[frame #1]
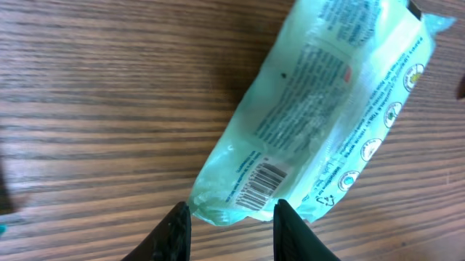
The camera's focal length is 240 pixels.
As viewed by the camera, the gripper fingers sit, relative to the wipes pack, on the left.
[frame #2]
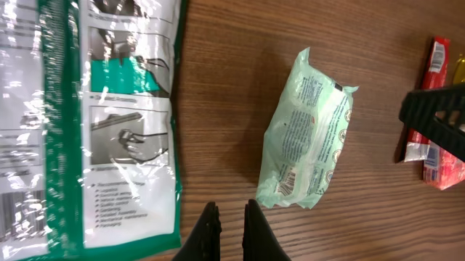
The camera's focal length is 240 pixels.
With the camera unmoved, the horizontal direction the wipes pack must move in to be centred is left.
